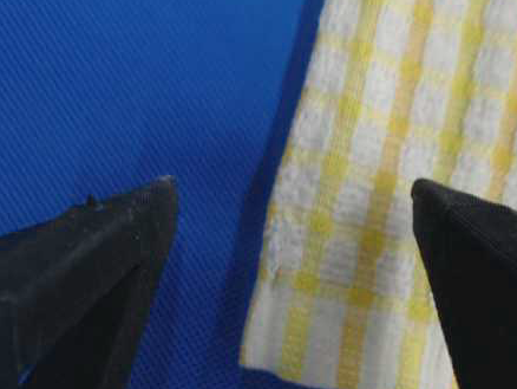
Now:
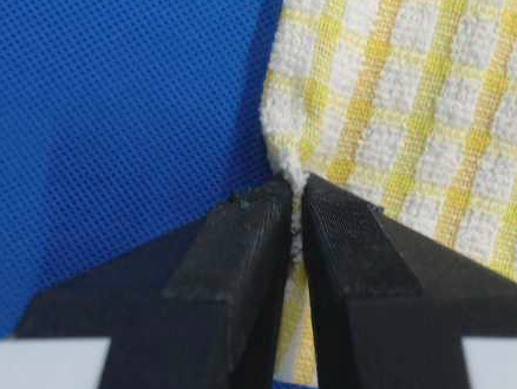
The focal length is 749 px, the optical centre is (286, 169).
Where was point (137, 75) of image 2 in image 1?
[166, 83]
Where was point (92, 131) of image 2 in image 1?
[122, 134]
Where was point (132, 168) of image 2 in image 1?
[158, 169]
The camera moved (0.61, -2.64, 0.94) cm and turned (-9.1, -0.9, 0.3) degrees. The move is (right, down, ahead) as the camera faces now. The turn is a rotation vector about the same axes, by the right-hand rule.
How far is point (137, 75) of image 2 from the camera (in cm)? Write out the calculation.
Same point in image 1: (166, 83)
Lens distortion: small
Without the rotation = (166, 83) rotated by (9.1, 0.9, -0.3) degrees = (174, -40)
Disparity in y = -40 - 75 = -115 px
Pixels from centre = -40 - 169 = -209 px
Depth = (focal length * move down - pixels from centre * move ahead) / disparity = (749 * (-2.64) - (-209) * 0.94) / (-115) = (-1977.36 - (-196.46)) / (-115) = -1780.9 / (-115) = 15.5 cm
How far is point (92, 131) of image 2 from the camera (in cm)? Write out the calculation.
Same point in image 1: (122, 134)
Lens distortion: small
Without the rotation = (122, 134) rotated by (9.1, 0.9, -0.3) degrees = (131, 14)
Disparity in y = 14 - 131 = -117 px
Pixels from centre = 14 - 169 = -155 px
Depth = (focal length * move down - pixels from centre * move ahead) / disparity = (749 * (-2.64) - (-155) * 0.94) / (-117) = (-1977.36 - (-145.7)) / (-117) = -1831.66 / (-117) = 15.7 cm
